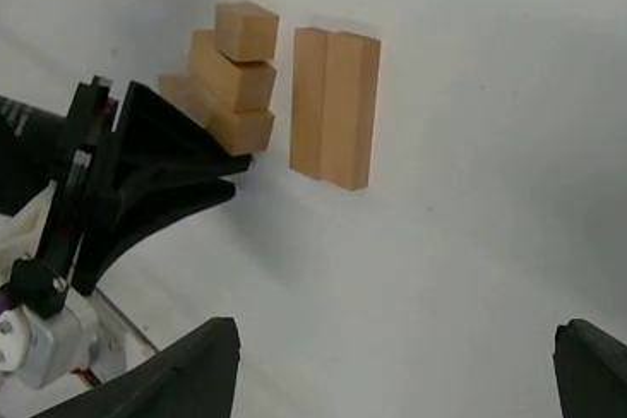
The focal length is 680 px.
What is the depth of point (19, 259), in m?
0.283
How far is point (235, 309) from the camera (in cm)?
46.9
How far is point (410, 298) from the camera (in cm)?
34.8
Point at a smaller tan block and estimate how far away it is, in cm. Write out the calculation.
Pixel: (242, 86)
Opposite edges: (191, 52), (269, 98)
Size in the image = √((269 - 191)² + (98 - 52)²) = 91 px
Actual size ≈ 5.4 cm
Distance from the camera = focal length × actual size / size in the image = 680 × 5.4 / 91 = 40.4 cm
